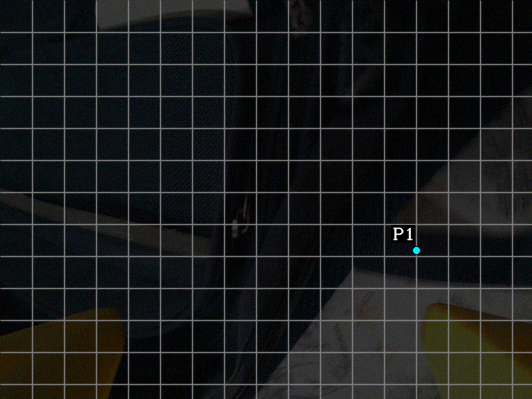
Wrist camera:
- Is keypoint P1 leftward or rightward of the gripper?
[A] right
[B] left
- A
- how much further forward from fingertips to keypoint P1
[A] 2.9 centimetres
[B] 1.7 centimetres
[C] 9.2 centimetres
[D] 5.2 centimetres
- D
